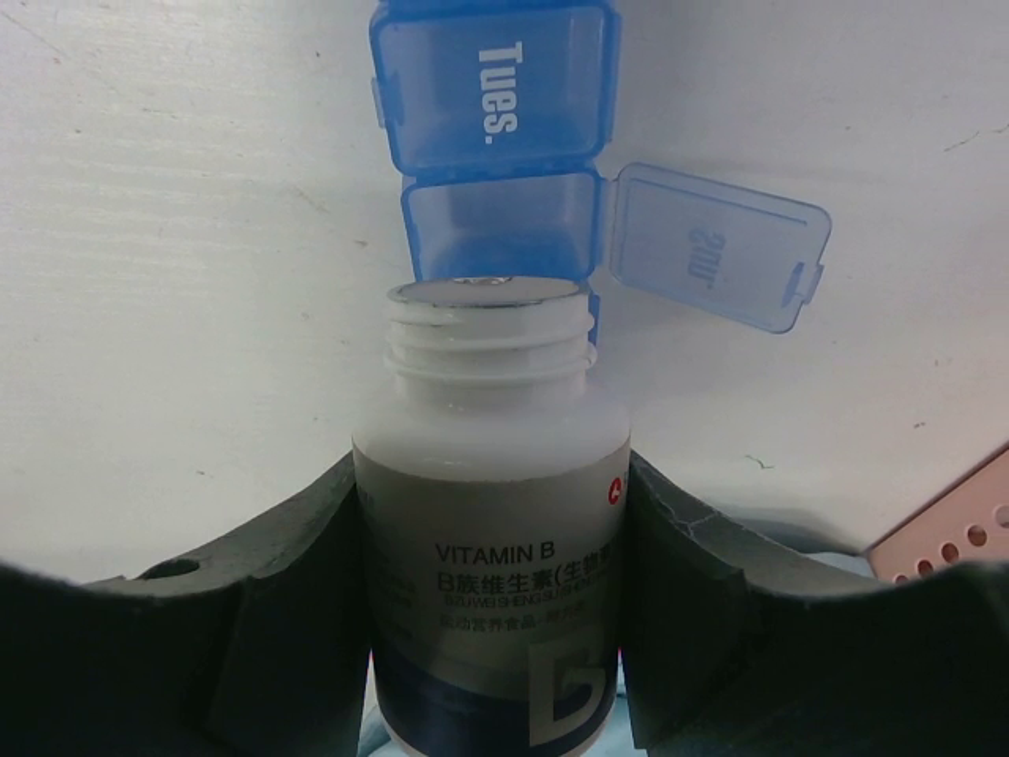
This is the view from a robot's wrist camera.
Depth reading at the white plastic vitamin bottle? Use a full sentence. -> Seen from the camera, the white plastic vitamin bottle lies at a depth of 9.2 cm.
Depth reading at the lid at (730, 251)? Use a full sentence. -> Seen from the camera, the lid at (730, 251) lies at a depth of 11.1 cm.
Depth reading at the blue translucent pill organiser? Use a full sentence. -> Seen from the camera, the blue translucent pill organiser lies at a depth of 10.0 cm.
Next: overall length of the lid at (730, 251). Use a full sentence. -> A ruler laid along the lid at (730, 251) would read about 3.8 cm.
